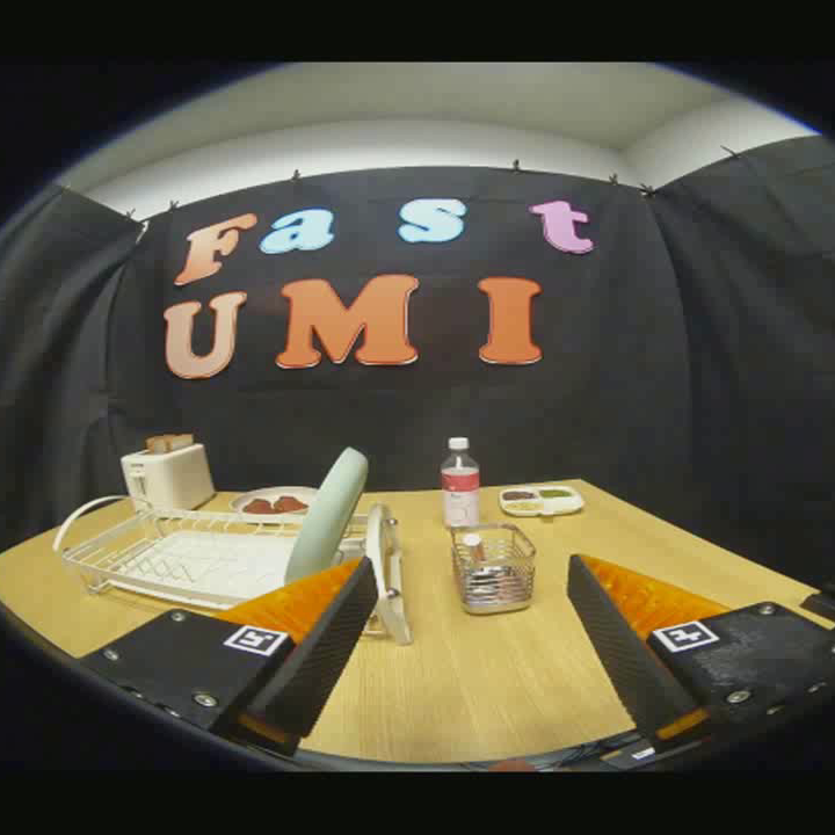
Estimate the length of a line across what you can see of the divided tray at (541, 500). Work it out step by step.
Real size ≈ 15.7 cm
Edge pixels: (499, 500), (582, 500)
Size in the image = 582 − 499 = 83 px
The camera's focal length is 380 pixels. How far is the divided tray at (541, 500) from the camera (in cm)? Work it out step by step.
Depth = focal length × real size ÷ size in the image = 380 × 15.7 ÷ 83 = 71.9 cm
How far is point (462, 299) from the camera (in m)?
0.826
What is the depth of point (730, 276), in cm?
69.8
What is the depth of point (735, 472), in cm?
76.4
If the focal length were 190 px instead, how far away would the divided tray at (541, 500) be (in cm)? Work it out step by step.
Depth = focal length × real size ÷ size in the image = 190 × 15.7 ÷ 83 = 35.9 cm
